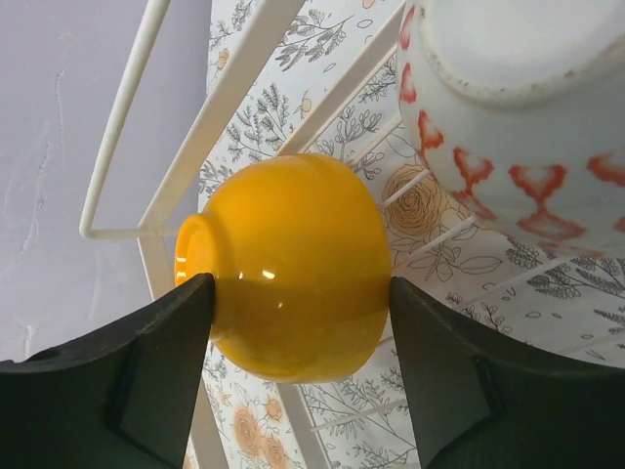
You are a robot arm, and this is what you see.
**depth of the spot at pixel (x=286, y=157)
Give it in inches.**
6.0

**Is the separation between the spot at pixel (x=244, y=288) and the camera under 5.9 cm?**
No

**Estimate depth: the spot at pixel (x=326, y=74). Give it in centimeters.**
24.9

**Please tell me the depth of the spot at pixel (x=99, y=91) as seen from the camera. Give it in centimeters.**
34.4

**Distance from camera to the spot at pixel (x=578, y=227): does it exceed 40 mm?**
Yes

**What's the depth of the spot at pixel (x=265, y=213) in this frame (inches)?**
5.1

